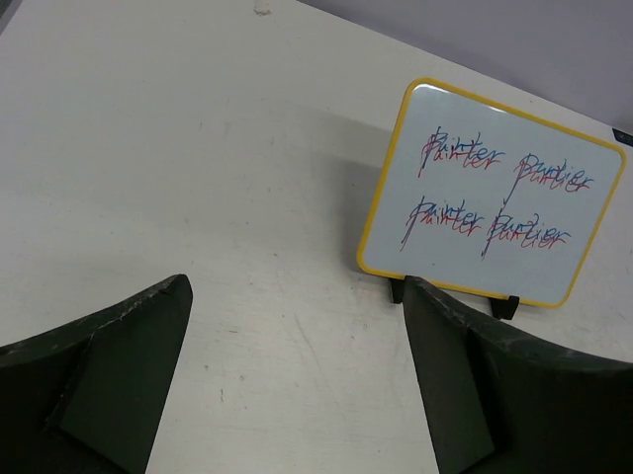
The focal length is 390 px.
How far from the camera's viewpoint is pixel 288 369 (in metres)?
0.385

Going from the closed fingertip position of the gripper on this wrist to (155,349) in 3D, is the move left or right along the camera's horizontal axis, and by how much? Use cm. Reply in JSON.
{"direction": "left", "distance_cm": 4.2}

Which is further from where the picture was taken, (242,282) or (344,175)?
(344,175)

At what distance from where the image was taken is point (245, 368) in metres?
0.372

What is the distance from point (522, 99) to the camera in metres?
0.708

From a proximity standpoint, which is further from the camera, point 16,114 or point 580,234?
point 580,234

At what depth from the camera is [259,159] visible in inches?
18.46

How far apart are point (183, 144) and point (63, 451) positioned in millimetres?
409

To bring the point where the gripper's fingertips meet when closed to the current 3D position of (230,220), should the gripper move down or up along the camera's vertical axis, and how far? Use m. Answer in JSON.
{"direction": "up", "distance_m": 0.039}

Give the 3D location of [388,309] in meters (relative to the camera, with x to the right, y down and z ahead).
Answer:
(0.091, 0.079, 0.447)

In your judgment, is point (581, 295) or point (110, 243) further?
point (581, 295)

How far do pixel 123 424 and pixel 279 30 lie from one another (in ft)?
1.935

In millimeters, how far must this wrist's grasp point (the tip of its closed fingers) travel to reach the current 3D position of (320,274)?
289

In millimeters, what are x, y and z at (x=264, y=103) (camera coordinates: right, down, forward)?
(-58, -180, 505)

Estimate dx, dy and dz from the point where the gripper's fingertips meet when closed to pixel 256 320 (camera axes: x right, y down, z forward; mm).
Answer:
(-48, 64, 244)

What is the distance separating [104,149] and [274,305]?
246 millimetres

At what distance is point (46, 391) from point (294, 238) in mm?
375

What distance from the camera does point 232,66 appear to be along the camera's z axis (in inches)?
20.15

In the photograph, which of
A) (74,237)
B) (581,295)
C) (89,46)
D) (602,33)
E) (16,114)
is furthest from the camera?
(602,33)

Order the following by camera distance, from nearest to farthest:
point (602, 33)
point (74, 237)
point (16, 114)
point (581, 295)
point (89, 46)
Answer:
point (74, 237) < point (16, 114) < point (89, 46) < point (581, 295) < point (602, 33)

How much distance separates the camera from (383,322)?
439mm

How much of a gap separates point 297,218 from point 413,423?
255mm

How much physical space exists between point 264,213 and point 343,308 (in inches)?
5.46

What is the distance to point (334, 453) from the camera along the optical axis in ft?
1.208

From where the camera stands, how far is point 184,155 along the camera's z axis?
1.440ft

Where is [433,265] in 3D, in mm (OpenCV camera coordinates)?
(142, 28, 442)

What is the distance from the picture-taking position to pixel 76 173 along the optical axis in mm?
392
